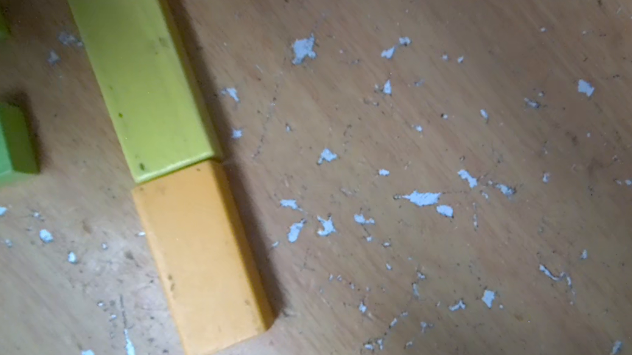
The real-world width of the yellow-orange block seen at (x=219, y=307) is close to 0.031 m.
